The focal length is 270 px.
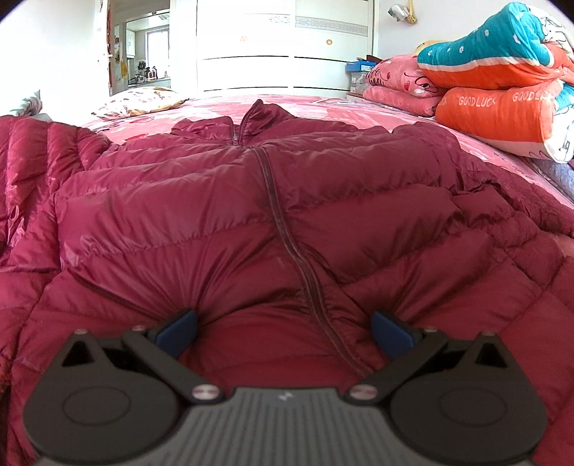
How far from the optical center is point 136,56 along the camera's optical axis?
2.142 meters

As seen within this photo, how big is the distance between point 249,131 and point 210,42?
219.6 cm

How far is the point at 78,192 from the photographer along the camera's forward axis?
175 millimetres

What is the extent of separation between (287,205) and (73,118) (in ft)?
8.796

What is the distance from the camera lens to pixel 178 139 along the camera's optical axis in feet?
0.934

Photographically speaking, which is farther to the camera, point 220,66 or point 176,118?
point 220,66

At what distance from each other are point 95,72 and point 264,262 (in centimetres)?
306.5

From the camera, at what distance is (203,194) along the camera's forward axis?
168mm

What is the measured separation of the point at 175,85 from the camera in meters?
2.048

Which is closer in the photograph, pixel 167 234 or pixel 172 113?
pixel 167 234

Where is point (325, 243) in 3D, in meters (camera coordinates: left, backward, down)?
(-0.025, -0.165, -0.005)

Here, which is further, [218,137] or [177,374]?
[218,137]

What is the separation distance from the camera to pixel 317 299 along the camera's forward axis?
0.151 metres

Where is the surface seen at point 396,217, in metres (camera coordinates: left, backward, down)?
(-0.076, -0.171, -0.023)

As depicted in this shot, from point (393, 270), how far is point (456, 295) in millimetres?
51

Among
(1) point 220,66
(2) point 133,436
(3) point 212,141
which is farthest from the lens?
(1) point 220,66

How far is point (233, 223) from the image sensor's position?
167mm

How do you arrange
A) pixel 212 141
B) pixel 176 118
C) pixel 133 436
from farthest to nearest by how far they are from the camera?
pixel 176 118 > pixel 212 141 > pixel 133 436

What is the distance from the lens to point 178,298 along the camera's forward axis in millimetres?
149

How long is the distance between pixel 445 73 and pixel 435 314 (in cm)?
93.7

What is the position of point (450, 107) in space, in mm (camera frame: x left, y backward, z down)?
(-572, -697, -496)

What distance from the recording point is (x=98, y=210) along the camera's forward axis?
156 mm

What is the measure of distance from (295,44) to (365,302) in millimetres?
2413
